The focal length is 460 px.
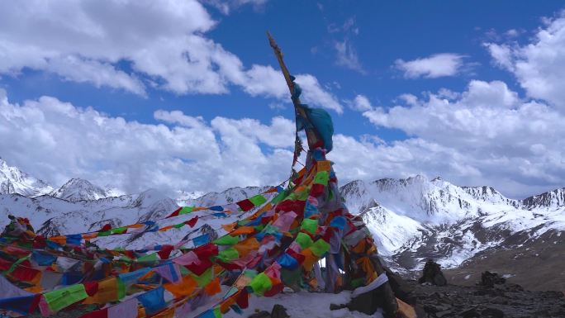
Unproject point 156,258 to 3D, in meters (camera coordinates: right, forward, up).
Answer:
(-3.34, 12.23, -2.65)

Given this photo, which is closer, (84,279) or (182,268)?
(182,268)

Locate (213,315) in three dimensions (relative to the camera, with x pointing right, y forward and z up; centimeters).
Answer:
(-107, 713, -242)

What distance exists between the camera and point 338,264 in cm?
1149

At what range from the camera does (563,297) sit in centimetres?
1802

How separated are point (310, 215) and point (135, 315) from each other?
498 centimetres

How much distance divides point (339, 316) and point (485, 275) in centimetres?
1834

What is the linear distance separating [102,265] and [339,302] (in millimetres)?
6487

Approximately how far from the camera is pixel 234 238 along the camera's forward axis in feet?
34.0

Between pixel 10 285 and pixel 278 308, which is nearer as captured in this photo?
pixel 10 285

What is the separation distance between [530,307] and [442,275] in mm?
12628

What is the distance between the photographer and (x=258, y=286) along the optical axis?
8352 millimetres

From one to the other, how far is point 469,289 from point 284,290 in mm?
12916

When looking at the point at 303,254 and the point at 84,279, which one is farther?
the point at 84,279

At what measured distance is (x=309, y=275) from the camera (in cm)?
1318

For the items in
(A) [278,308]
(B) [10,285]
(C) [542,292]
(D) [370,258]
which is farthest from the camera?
(C) [542,292]

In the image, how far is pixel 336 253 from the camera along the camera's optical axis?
11445 millimetres

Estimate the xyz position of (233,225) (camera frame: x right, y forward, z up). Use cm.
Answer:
(-150, 1403, -201)

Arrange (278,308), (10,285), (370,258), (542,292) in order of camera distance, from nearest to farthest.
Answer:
(10,285), (278,308), (370,258), (542,292)

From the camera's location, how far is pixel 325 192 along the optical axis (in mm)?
12117

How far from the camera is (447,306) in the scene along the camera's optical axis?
13.0 m

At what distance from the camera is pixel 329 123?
13.1 meters

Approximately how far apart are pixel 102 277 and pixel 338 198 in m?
6.70
